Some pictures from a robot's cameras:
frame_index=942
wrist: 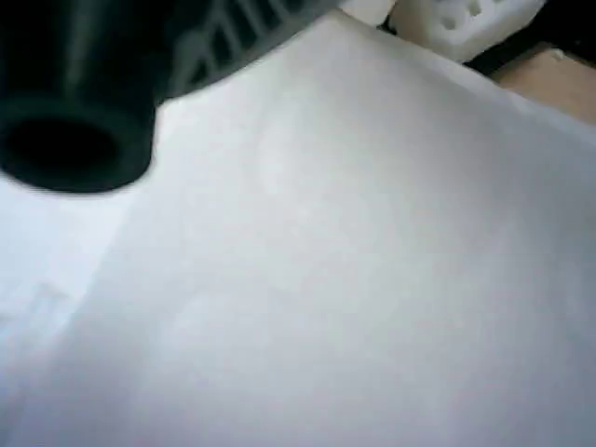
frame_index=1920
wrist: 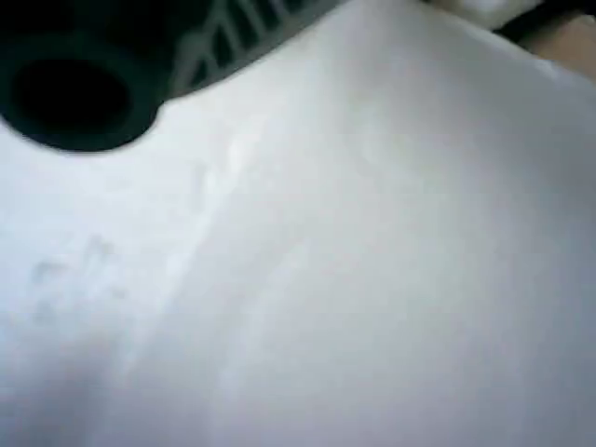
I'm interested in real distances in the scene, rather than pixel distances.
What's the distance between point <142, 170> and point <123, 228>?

0.032m

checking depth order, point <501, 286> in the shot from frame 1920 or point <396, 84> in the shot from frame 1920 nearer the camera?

Point <396, 84> in the shot from frame 1920

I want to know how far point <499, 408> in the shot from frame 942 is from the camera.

0.246m

